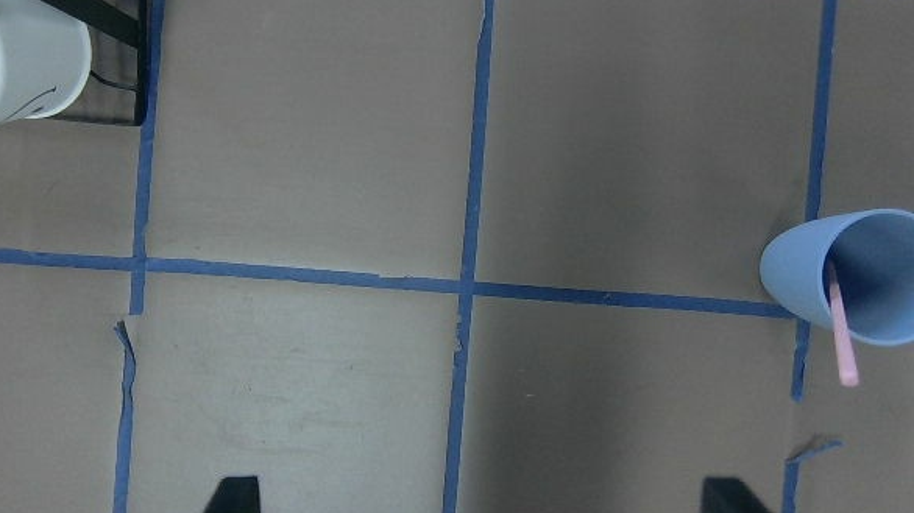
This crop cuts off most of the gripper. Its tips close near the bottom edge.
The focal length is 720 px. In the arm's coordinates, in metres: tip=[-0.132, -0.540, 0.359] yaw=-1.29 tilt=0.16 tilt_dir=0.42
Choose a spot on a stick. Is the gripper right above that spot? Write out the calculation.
Stick: pixel (843, 340)
Spot straight below the gripper: (453, 339)
Offset right in the picture ≈ 0.221 m
Offset up in the picture ≈ 0.006 m
Picture right, in the arm's axes = (cos(yaw), sin(yaw)) = (cos(-1.29), sin(-1.29)) = (0.277, -0.961)
Picture up, in the arm's axes = (-sin(yaw), cos(yaw)) = (0.961, 0.277)
Move = offset right * picture right + offset up * picture up = 0.221 * (0.277, -0.961) + 0.006 * (0.961, 0.277) = (0.067, -0.211) m
Goal = tip + move = (-0.132, -0.540) + (0.067, -0.211) = (-0.065, -0.751) m
Length of the move = sqrt(0.067^2 + (-0.211)^2) = 0.221 m
Lined up (within 0.02 m)? 0.221 >= 0.02, so no
